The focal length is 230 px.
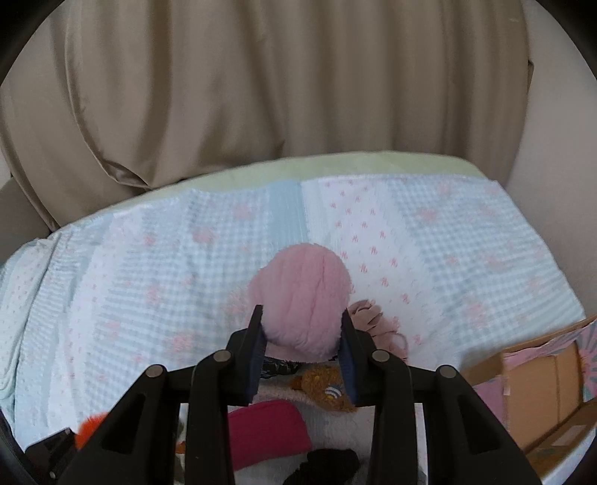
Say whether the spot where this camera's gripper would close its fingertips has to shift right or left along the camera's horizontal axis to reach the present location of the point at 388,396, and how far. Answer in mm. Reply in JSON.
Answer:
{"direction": "right", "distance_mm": 26}

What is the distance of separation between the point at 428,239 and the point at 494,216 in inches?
7.27

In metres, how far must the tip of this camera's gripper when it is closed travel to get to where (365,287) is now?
0.160

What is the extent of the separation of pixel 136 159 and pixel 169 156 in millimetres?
96

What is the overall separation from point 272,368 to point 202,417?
0.171 metres

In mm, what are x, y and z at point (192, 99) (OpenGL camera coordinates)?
(-241, 343, -389)

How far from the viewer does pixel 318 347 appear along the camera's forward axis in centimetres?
9.8

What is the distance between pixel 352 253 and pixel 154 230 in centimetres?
37.6

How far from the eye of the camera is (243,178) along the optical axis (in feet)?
1.531

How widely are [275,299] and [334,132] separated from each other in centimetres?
51.4

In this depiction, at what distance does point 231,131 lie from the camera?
46.2cm

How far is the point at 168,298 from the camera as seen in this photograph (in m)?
0.288

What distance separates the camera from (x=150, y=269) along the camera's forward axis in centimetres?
32.8

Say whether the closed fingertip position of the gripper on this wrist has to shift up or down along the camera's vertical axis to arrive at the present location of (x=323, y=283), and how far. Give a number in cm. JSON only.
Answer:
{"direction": "up", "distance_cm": 2.2}

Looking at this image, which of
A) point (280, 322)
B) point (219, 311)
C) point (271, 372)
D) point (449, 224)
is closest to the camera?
point (280, 322)

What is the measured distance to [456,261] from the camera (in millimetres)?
271

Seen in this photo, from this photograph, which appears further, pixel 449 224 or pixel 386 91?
pixel 386 91

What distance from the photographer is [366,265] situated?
0.946ft

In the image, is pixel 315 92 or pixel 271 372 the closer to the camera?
pixel 271 372

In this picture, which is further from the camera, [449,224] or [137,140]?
[137,140]

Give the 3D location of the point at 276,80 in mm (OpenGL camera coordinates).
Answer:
(-54, 391, -415)

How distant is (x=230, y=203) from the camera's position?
16.11 inches

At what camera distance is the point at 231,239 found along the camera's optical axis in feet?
1.139

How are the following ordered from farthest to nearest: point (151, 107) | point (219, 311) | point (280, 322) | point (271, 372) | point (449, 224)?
1. point (151, 107)
2. point (449, 224)
3. point (219, 311)
4. point (271, 372)
5. point (280, 322)

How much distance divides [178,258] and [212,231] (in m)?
0.073

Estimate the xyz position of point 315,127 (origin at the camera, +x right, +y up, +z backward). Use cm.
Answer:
(3.6, 29.6, -48.7)

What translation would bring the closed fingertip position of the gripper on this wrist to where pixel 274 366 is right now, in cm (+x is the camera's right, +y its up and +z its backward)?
(-2.6, -7.5, -7.5)
